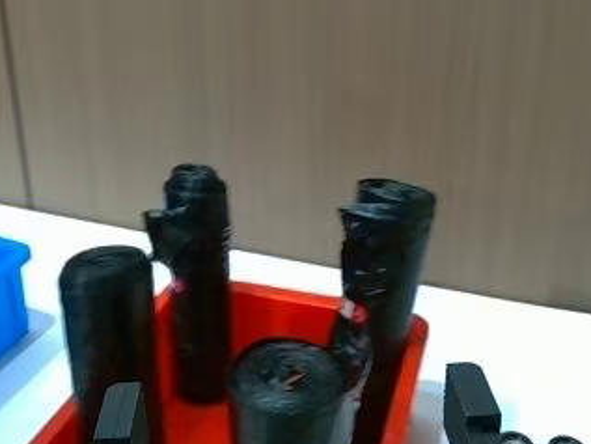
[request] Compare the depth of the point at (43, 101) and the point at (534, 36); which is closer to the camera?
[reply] The point at (534, 36)
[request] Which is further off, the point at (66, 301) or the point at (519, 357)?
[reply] The point at (519, 357)
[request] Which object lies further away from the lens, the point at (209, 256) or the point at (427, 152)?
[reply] The point at (427, 152)
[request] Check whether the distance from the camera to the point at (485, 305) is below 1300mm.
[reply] Yep
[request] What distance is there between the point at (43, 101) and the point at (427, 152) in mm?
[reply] 378mm
